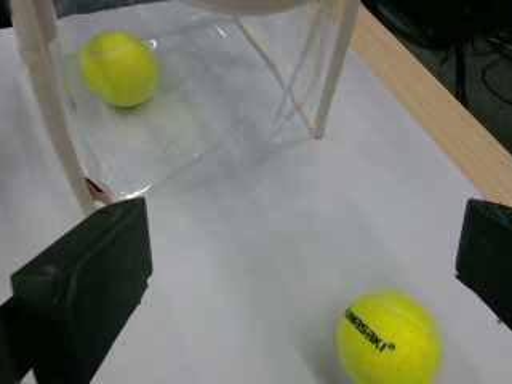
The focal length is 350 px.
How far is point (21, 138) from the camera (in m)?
0.318
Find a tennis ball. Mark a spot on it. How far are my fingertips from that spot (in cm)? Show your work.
Where the fingertips would meet: at (302, 212), depth ≈ 11.2 cm
Tennis ball: at (386, 332), depth ≈ 20.9 cm
Forward = object depth − fingertip depth = 20.9 − 11.2 = 9.7 cm
Right of the fingertips ≈ 5.9 cm
Down from the fingertips ≈ 7.8 cm
Total distance = √(forward² + right² + down²) = √(9.7² + 5.9² + 7.8²) = 13.8 cm
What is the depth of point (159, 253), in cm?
27.9
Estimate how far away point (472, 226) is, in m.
0.090
